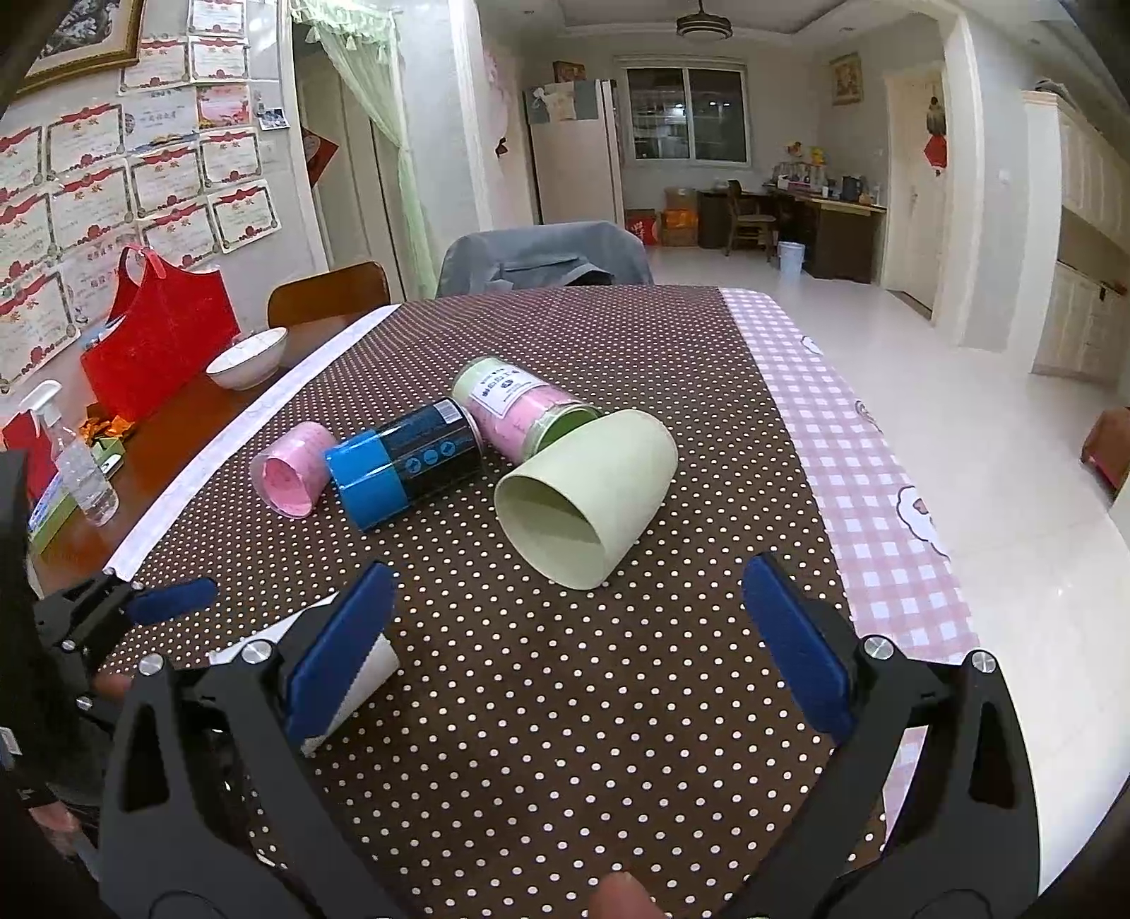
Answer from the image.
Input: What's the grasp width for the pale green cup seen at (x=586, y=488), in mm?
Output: roughly 72 mm
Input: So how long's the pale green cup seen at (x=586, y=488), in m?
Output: roughly 0.120 m
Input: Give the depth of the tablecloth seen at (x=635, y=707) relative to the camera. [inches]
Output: roughly 7.2 in
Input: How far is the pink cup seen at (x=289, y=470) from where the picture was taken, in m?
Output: roughly 0.322 m
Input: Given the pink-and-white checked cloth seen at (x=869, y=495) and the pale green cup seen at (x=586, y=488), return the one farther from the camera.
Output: the pink-and-white checked cloth
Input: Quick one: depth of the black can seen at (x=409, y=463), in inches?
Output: roughly 11.3 in
